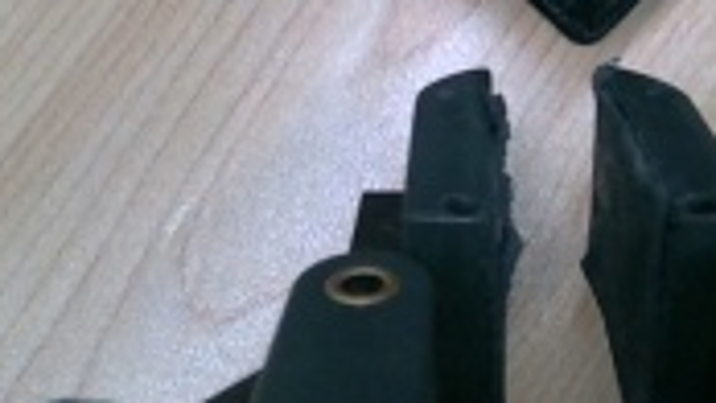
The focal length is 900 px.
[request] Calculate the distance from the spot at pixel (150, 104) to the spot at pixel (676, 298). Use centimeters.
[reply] 7.9 centimeters
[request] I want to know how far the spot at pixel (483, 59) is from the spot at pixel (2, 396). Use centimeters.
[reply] 7.6 centimeters
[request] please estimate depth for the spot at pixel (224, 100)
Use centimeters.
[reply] 12.7 centimeters
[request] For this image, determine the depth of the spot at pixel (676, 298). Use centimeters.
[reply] 7.5 centimeters
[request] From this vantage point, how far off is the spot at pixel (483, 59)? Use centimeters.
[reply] 12.5 centimeters
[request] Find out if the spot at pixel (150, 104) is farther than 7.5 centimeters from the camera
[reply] yes
